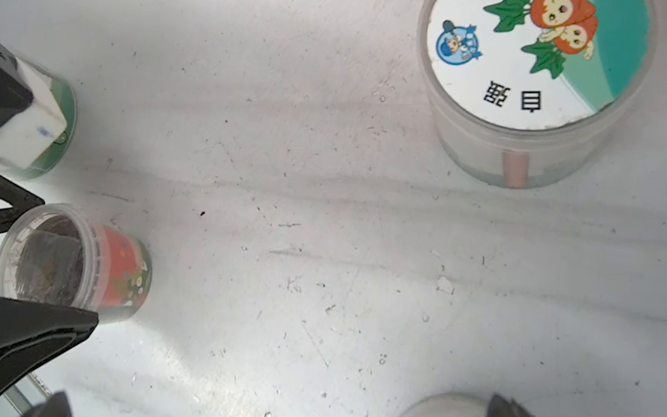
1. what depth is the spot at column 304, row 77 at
30.9 cm.
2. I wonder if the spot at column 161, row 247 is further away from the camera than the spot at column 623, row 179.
Yes.
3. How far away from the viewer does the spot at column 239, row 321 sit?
29.6 cm.
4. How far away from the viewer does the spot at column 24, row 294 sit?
24.8 cm.
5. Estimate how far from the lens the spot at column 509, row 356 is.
26.1 cm.
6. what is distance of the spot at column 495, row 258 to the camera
26.8 cm.
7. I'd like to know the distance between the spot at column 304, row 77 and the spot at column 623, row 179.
17.5 cm.
